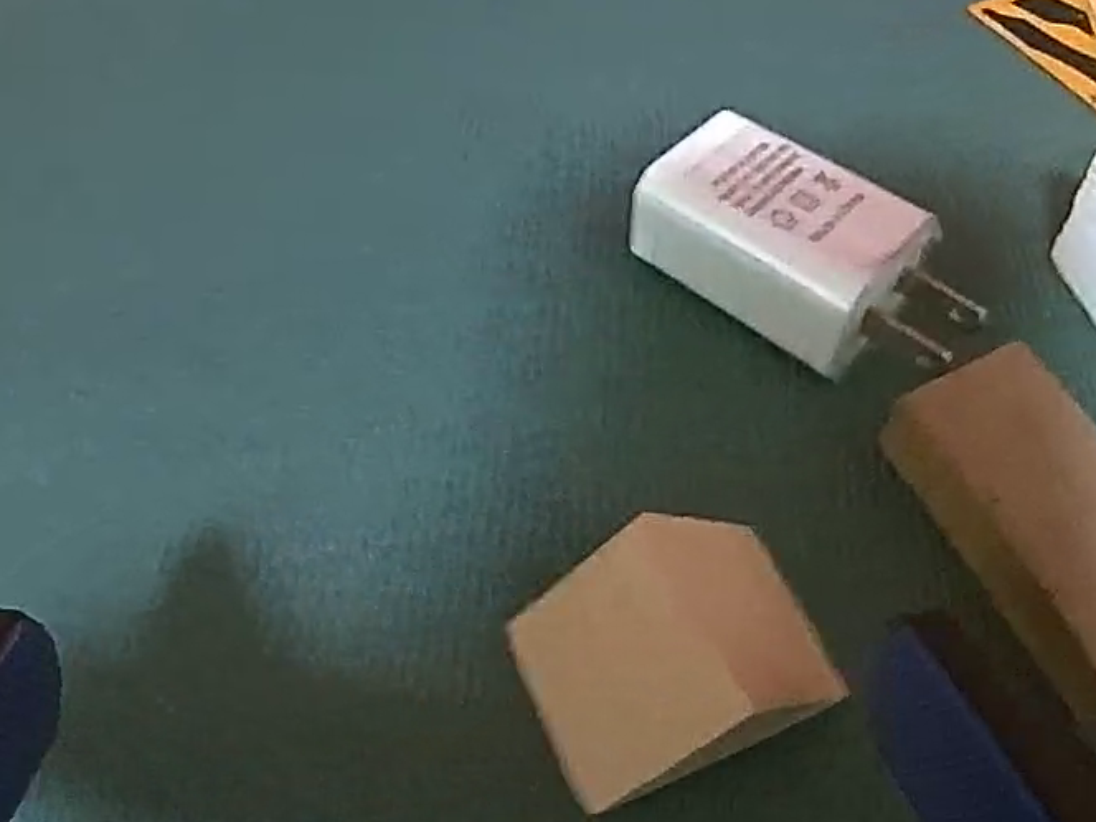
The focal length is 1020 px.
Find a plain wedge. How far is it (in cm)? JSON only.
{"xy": [672, 692], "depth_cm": 11.2}
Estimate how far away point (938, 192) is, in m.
0.188
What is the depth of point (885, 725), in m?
0.098
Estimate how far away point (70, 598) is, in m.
0.141
